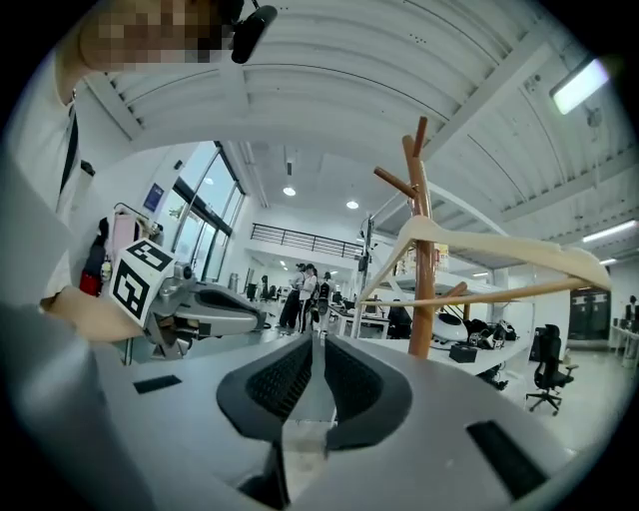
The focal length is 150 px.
What's the distance from my viewpoint to point (364, 138)? In inches, please. Tell me briefly.
=> Close to 46.7 inches.
How far does point (223, 322) lie from the point of view of this shot? In inches, please. Tell me briefly.
=> Roughly 6.1 inches from the viewpoint.
How far from the camera would you say point (191, 176) is? In inches, please. Answer in a sentence.
=> Its depth is about 113.9 inches.
At what distance from the camera does point (395, 135) appear? In inches, please. Tell me briefly.
=> Looks like 43.5 inches.
